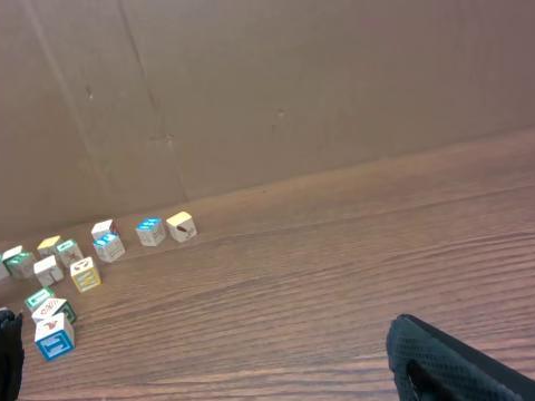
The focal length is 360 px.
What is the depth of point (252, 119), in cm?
58.4
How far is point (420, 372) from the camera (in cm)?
8.1
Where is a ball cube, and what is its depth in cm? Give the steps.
Pixel: (149, 228)
Endpoints: (146, 218), (156, 245)
Span in the image = √((156 - 146)² + (245 - 218)²) = 29 px
True span ≈ 4.4 cm
Depth = focal length × true span / span in the image = 360 × 4.4 / 29 = 54.6 cm
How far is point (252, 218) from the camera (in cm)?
53.0
